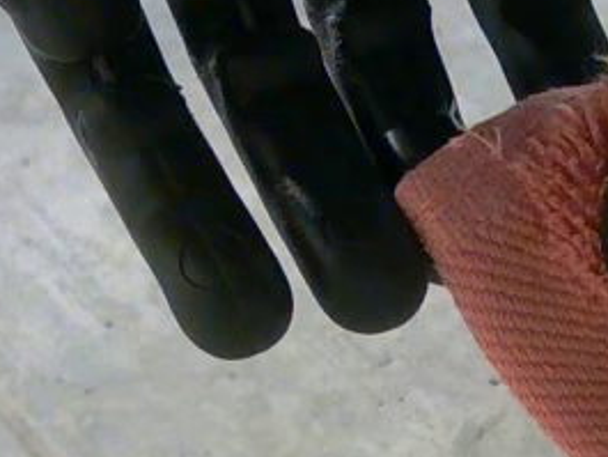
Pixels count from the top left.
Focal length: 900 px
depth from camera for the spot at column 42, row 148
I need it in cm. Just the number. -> 104.4
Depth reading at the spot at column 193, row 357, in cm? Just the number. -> 89.0
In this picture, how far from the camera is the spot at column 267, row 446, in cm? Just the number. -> 83.5
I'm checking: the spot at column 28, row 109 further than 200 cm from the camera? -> No
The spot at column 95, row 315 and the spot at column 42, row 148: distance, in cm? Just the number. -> 22.6
